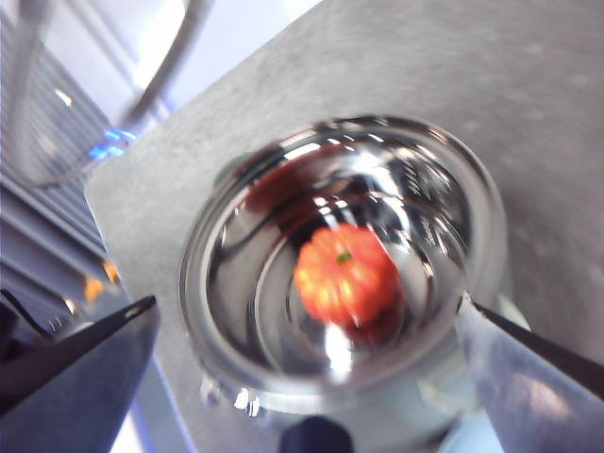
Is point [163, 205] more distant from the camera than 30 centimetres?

yes

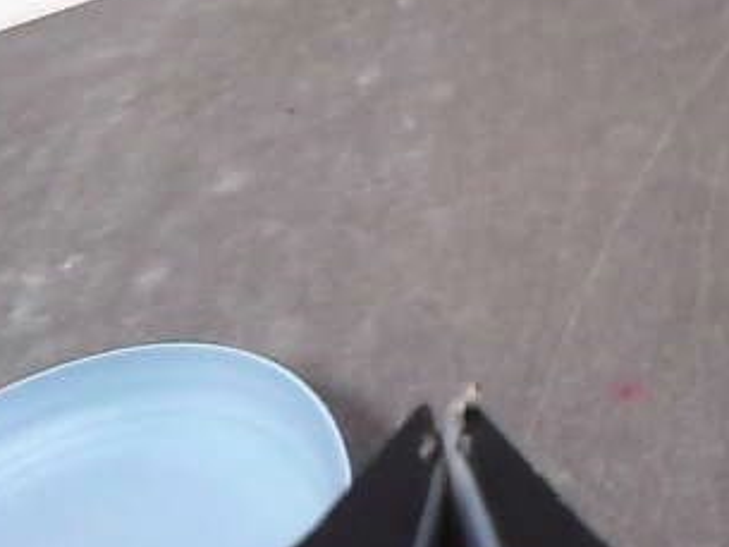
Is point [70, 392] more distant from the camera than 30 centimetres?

yes

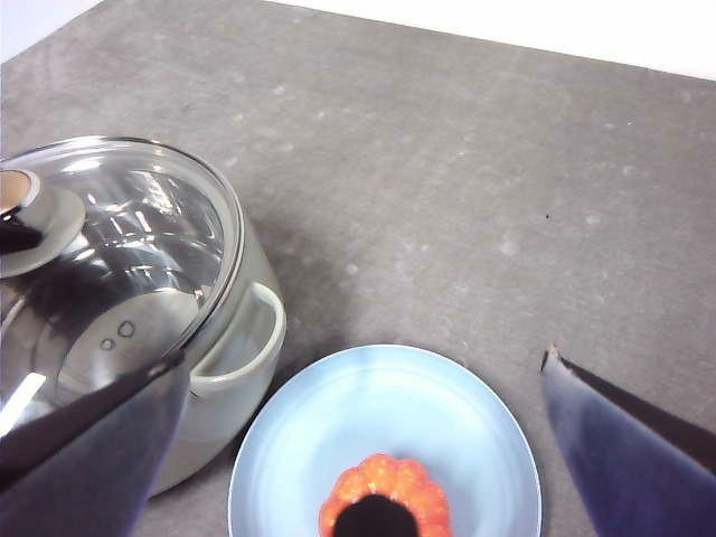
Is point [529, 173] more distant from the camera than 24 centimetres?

yes

